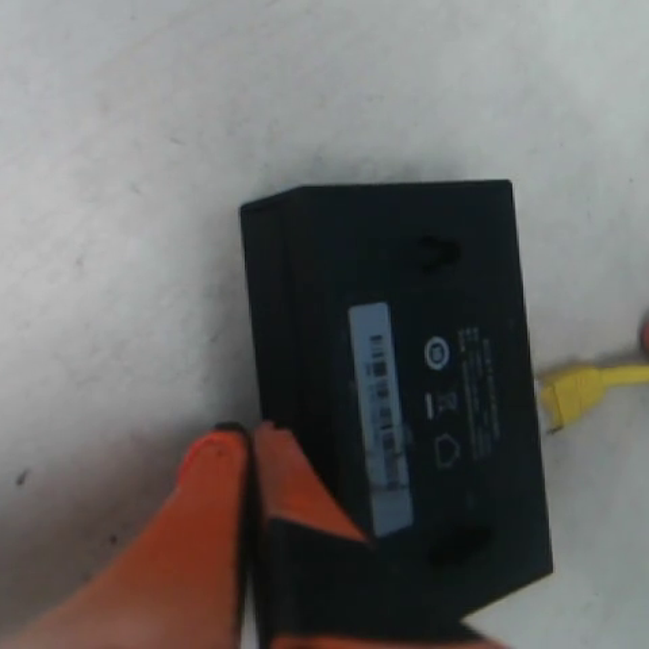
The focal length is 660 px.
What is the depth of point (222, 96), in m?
0.134
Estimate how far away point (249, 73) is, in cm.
13.8
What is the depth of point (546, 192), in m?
0.189
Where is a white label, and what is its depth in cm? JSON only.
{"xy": [380, 413], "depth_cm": 11.9}
